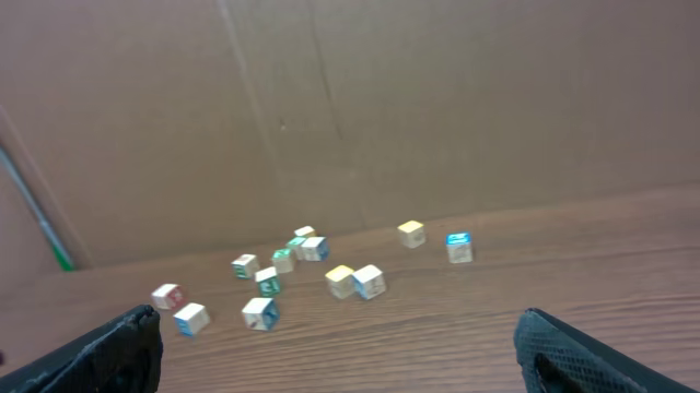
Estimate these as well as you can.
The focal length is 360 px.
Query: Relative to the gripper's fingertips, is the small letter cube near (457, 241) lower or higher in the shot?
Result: Higher.
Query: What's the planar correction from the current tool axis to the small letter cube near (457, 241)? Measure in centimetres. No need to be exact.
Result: 15 centimetres right, 18 centimetres down.
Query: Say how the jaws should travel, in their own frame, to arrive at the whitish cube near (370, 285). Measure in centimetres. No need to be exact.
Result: 3 centimetres right, 22 centimetres down, 30 centimetres forward.
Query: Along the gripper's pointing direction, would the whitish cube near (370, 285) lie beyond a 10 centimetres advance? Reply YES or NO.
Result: YES.
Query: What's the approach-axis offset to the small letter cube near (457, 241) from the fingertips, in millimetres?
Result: Approx. 338 millimetres.
